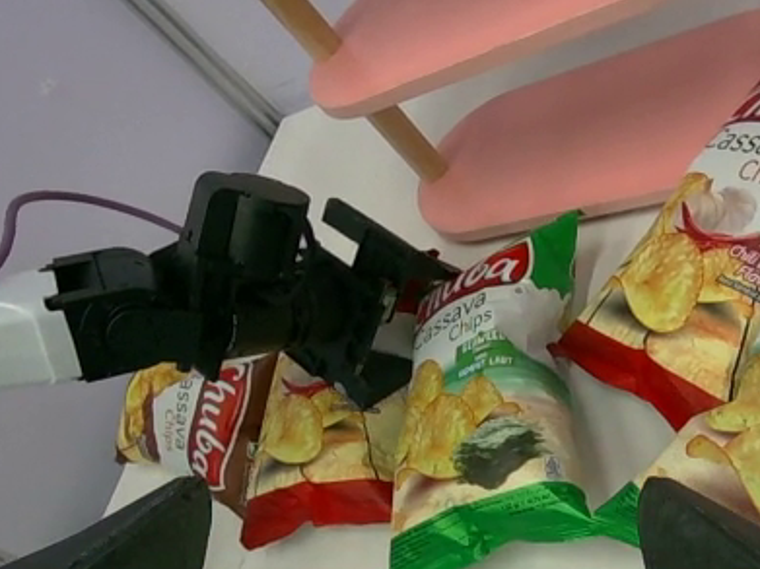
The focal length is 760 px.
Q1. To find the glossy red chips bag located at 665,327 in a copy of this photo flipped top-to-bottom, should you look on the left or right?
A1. right

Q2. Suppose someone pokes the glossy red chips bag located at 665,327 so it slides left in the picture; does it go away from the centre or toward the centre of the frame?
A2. toward the centre

